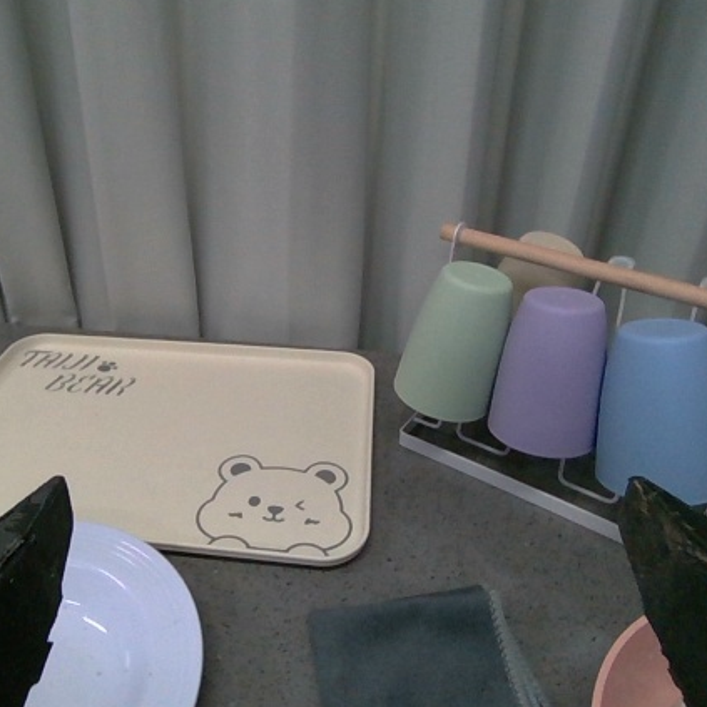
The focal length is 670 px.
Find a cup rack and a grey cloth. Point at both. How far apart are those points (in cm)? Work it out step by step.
Cup rack: at (565, 490), depth: about 51.4 cm
Grey cloth: at (423, 666), depth: about 38.7 cm
Offset across the image: about 15.7 cm
Depth offset = 51.4 - 38.7 = 12.7 cm
Distance = sqrt(offset across the image^2 + depth offset^2) = sqrt(15.7^2 + 12.7^2) = 20.2 cm
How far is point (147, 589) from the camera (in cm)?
41.5
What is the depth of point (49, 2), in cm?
60.1
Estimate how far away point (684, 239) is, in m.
0.617
